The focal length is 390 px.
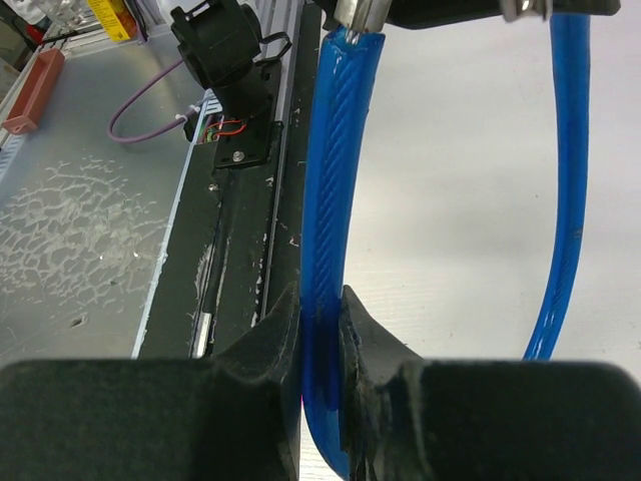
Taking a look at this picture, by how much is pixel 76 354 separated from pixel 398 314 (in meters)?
0.334

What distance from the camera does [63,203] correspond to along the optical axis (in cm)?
53.4

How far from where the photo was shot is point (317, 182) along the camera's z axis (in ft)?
0.315

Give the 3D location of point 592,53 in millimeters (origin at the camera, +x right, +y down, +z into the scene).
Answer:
(299, -213, 432)

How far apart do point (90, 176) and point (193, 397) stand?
61.6cm

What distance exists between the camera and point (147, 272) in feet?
1.430

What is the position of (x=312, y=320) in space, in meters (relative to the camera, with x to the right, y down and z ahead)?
(-0.003, 0.021, 0.112)

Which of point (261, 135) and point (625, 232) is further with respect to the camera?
point (261, 135)

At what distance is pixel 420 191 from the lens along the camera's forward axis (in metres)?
0.399

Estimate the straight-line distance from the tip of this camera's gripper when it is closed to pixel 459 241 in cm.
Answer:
24.7

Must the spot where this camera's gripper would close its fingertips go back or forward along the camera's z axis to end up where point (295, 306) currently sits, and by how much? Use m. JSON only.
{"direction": "back", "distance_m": 0.034}

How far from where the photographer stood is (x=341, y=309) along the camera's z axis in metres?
0.115

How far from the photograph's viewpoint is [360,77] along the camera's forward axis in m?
0.084

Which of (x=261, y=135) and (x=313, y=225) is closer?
(x=313, y=225)

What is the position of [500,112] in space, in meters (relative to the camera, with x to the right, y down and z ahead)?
(0.192, -0.144, 0.423)

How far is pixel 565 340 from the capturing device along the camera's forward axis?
0.297 m

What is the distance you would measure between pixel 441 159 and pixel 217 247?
257mm

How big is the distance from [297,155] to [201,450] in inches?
18.39

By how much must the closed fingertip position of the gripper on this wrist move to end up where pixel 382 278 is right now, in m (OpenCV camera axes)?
(0.054, 0.012, 0.214)

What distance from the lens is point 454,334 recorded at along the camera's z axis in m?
0.321

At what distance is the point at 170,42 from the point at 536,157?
2.058 ft

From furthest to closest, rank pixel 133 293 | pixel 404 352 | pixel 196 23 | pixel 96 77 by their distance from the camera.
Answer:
1. pixel 96 77
2. pixel 133 293
3. pixel 196 23
4. pixel 404 352

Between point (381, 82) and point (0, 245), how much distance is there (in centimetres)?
55.1

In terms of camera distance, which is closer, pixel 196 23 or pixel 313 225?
pixel 313 225

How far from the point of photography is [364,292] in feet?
1.183

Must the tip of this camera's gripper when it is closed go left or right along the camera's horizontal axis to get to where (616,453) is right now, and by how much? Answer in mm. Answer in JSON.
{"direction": "right", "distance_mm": 23}

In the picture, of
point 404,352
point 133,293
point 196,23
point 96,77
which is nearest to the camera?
point 404,352
